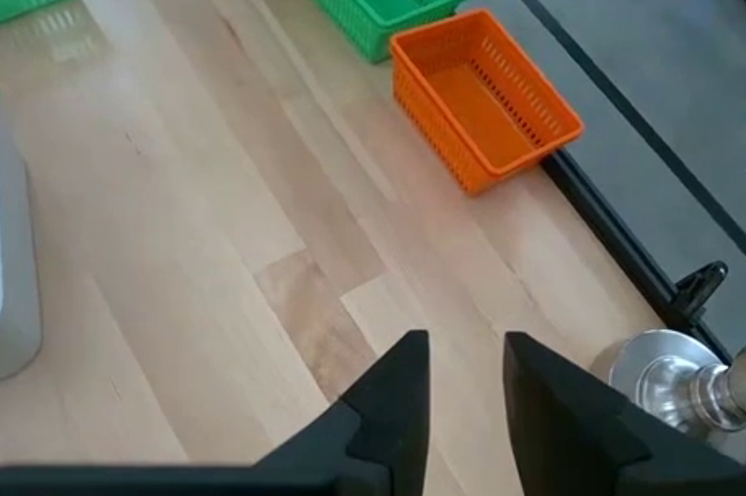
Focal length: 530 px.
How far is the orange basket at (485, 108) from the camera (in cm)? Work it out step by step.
True size ≈ 12.0 cm
Edges: (423, 132), (525, 56)
Apparent size = sqrt((525 - 423)^2 + (132 - 56)^2) = 127 px
Distance = focal length * true size / apparent size = 530 * 12.0 / 127 = 50.1 cm
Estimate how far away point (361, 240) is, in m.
0.431
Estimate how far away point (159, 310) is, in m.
0.368
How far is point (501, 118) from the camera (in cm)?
51.6
